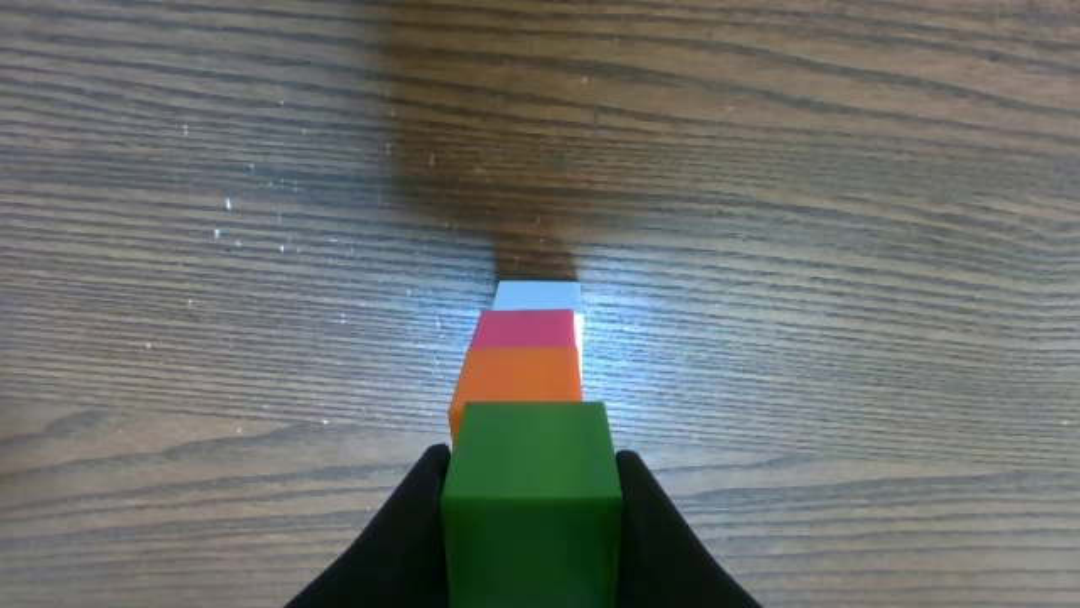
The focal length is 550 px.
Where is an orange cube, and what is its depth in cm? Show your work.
Pixel: (518, 372)
Edges: (454, 397), (578, 358)
Size in pixels = √((578 − 454)² + (397 − 358)²) = 130 px
Actual size ≈ 2.8 cm
Depth = focal length × actual size ÷ size in pixels = 550 × 2.8 ÷ 130 = 11.8 cm
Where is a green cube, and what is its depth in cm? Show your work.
Pixel: (530, 490)
Edges: (442, 504), (621, 504)
Size in pixels = 621 − 442 = 179 px
Actual size ≈ 2.6 cm
Depth = focal length × actual size ÷ size in pixels = 550 × 2.6 ÷ 179 = 8.0 cm
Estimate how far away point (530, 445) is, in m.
0.089
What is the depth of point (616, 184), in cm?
16.5
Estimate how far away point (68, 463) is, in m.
0.209
